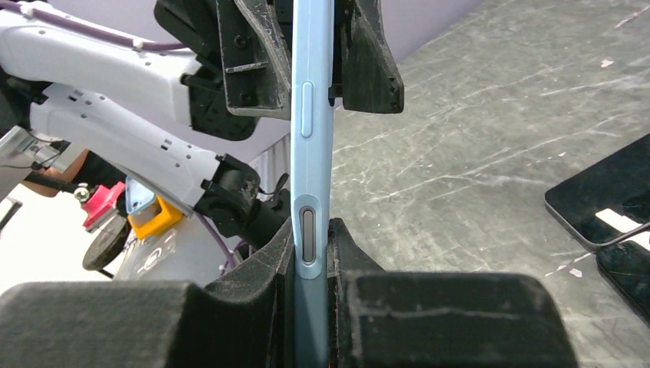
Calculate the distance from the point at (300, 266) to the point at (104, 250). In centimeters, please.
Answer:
180.9
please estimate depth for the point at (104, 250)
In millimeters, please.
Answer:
1548
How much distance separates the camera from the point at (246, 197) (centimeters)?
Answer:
44.4
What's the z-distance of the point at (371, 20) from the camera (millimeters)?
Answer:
167
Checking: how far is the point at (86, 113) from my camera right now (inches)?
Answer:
14.4
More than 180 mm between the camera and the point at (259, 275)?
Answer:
no
